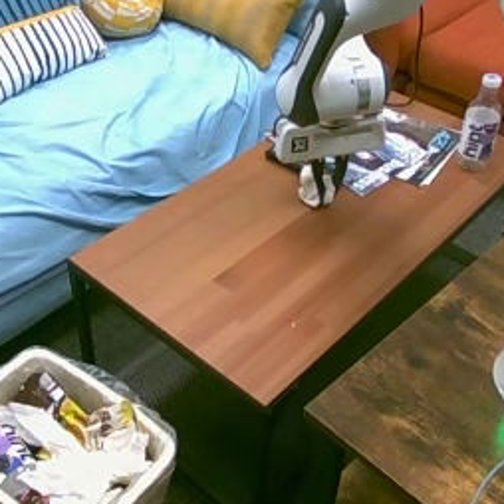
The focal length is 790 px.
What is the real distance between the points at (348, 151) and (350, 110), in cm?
20.4
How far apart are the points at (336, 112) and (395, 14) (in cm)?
20.0
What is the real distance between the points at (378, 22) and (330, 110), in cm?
17.7
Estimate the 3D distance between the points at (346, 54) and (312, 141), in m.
0.20
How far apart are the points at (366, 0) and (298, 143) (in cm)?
37.7
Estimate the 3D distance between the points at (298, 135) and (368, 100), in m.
0.18
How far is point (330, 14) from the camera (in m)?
1.08
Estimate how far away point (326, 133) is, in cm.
137.7
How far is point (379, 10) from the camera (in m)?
1.05
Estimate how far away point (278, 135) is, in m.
1.37
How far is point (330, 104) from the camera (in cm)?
119.0
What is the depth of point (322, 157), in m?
1.41
